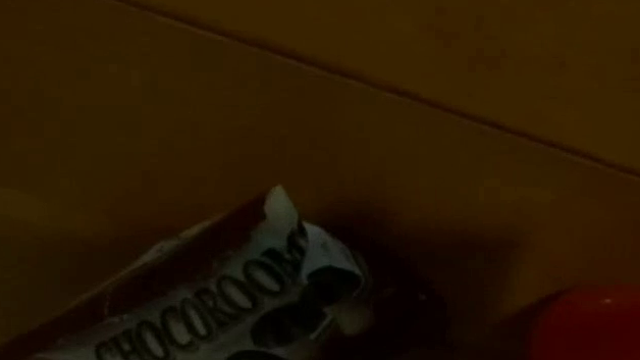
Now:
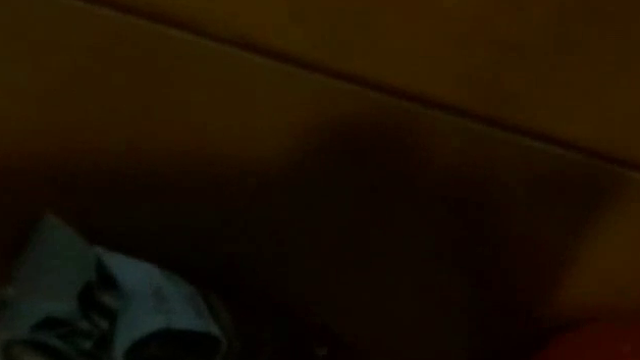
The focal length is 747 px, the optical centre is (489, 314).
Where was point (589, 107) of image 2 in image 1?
[608, 134]
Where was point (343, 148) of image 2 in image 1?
[448, 156]
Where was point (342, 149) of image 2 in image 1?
[448, 156]
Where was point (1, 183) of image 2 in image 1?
[234, 170]
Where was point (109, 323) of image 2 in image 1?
[301, 257]
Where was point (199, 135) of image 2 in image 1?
[359, 144]
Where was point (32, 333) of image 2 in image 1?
[261, 257]
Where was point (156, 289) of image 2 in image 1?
[324, 242]
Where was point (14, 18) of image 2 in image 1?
[263, 72]
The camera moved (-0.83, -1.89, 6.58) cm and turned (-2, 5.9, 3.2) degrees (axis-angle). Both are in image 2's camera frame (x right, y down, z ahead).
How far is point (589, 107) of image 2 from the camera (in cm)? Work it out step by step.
Same point in image 1: (608, 134)
Lens distortion: small
Without the rotation = (608, 134) rotated by (2, -5.9, -3.2) degrees = (520, 104)
Parallax in x = 520 - 589 = -69 px
Pixels from centre = 520 - 489 = 31 px
Depth = (focal length · move right - pixels from centre · move ahead) / parallax = (747 · (-0.83) - 31 · 6.58) / (-69) = (-620.01 - 203.98) / (-69) = -823.99 / (-69) = 11.9 cm
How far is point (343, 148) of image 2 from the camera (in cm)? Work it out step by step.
Same point in image 1: (448, 156)
Lens distortion: small
Without the rotation = (448, 156) rotated by (2, -5.9, -3.2) degrees = (360, 131)
Parallax in x = 360 - 343 = 17 px
Pixels from centre = 360 - 489 = -129 px
Depth = (focal length · move right - pixels from centre · move ahead) / parallax = (747 · (-0.83) - (-129) · 6.58) / 17 = (-620.01 - (-848.82)) / 17 = 228.81 / 17 = 13.5 cm
